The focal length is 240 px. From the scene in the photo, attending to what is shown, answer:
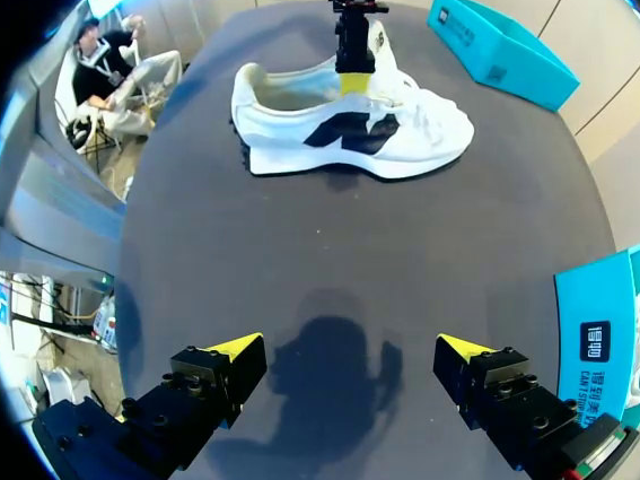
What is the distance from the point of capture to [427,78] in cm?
33.3

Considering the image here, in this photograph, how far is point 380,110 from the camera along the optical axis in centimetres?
19.5

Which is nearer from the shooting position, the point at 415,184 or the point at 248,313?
the point at 248,313

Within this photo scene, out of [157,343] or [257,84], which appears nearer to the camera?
[257,84]

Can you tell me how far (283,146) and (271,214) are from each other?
7.7 centimetres

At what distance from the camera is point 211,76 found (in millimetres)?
368

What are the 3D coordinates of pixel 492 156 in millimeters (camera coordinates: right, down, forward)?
(257, -134, 276)

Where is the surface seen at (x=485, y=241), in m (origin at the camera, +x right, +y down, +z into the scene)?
(0.200, -0.001, 0.238)

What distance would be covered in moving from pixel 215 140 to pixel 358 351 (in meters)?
0.333

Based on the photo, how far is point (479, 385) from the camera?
2.38 inches

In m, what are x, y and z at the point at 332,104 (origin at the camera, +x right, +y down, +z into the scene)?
(0.007, -0.118, 0.183)

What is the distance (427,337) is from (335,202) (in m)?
0.176

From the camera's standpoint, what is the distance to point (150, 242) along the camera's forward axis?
0.264 meters

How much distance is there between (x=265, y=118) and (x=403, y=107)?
13.1cm

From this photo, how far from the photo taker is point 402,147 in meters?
0.229

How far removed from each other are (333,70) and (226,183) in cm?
18.3

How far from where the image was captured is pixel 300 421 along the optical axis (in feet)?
0.635

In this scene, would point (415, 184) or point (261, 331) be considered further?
point (415, 184)

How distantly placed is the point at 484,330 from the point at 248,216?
0.986 ft

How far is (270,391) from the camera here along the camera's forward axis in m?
0.206

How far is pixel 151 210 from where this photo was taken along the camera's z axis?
0.913 ft
